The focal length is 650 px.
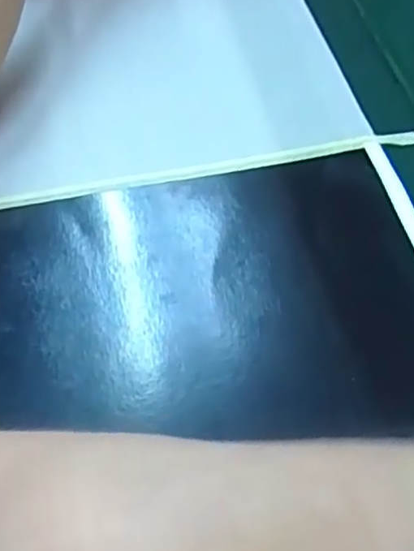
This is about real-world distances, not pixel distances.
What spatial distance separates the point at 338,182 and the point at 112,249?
141mm

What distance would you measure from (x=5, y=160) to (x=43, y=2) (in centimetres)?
17.4

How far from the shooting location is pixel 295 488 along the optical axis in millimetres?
88

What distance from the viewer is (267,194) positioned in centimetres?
38.2

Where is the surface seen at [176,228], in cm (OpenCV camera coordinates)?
(-1.7, -2.7, 36.9)

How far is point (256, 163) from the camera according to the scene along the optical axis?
39.9cm

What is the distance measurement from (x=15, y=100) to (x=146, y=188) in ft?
0.427

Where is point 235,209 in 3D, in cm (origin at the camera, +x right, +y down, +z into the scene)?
(1.7, -3.8, 37.6)

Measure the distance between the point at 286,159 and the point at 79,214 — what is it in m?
0.130

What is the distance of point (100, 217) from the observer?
0.374m

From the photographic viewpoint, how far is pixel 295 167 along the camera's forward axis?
15.60 inches

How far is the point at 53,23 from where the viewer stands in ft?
1.635

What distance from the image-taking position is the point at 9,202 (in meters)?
0.384

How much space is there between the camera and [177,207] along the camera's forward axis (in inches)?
14.94

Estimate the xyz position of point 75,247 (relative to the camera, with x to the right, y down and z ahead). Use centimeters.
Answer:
(-7.3, -1.6, 36.4)

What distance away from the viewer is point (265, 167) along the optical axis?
397 millimetres
